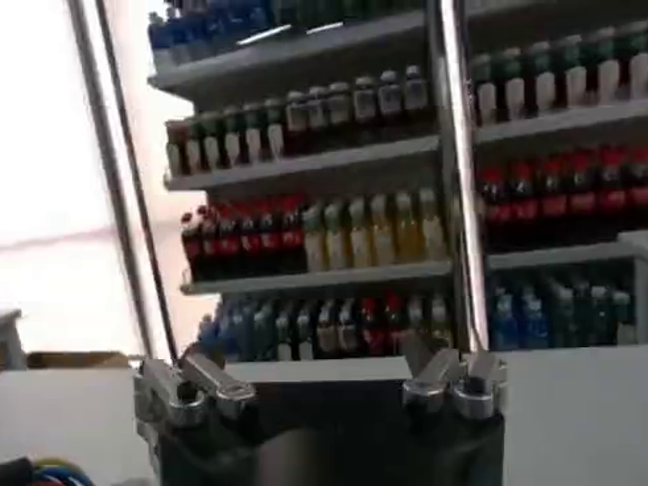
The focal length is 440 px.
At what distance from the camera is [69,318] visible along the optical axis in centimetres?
244.3

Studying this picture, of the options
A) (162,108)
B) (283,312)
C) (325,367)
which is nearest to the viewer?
(325,367)

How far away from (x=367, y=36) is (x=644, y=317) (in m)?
1.022

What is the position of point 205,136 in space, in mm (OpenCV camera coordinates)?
(-397, -352, 1445)

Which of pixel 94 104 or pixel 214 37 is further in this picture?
pixel 94 104

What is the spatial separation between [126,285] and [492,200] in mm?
1879

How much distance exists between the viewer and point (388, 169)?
1632mm

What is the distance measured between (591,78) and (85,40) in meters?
2.125

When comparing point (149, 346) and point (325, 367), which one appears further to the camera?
point (149, 346)

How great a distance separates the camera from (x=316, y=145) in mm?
1407

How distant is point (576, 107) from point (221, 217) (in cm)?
111.4

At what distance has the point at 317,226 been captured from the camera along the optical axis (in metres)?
1.387

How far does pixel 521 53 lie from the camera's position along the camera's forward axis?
1217mm

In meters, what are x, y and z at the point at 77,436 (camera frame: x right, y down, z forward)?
(-0.294, 0.230, 0.500)

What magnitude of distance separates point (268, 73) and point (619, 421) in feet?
4.554

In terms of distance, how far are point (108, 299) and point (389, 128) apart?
1.839 meters

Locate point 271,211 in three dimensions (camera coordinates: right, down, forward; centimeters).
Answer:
(-17.4, -10.0, 142.9)

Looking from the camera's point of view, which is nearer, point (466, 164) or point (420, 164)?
point (466, 164)

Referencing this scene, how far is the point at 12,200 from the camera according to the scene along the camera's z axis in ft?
7.757

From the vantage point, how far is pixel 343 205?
1.418 metres

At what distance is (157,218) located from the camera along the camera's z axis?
218.9 centimetres

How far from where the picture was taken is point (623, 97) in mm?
1191

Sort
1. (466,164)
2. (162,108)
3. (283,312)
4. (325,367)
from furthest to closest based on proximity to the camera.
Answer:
(162,108), (283,312), (466,164), (325,367)
